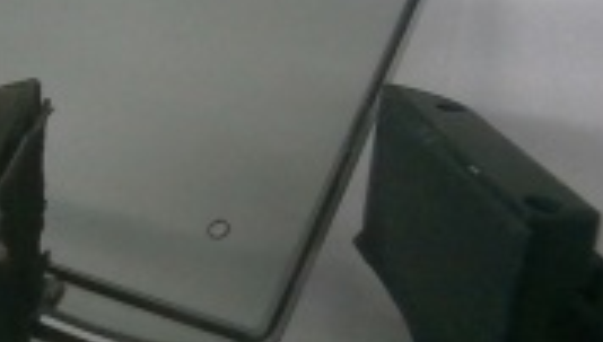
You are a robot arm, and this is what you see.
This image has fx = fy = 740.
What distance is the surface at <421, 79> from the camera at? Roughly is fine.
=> about 14 cm
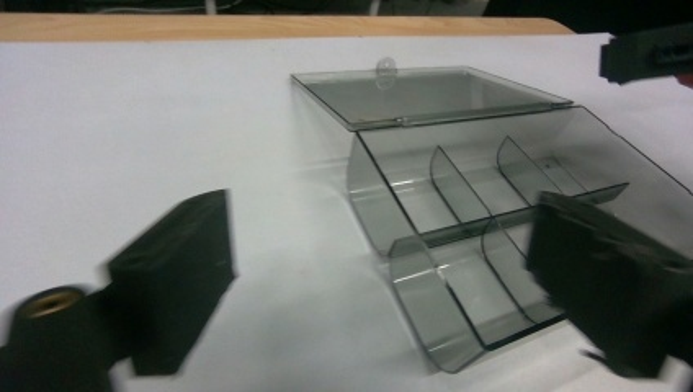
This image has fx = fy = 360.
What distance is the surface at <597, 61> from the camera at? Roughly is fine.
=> about 44 cm
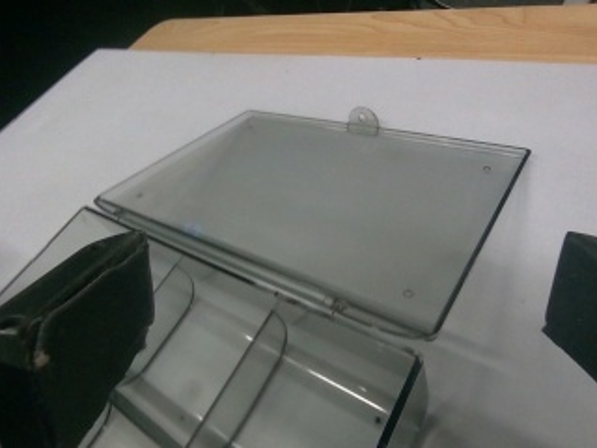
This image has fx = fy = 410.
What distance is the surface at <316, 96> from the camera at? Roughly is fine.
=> about 28 cm
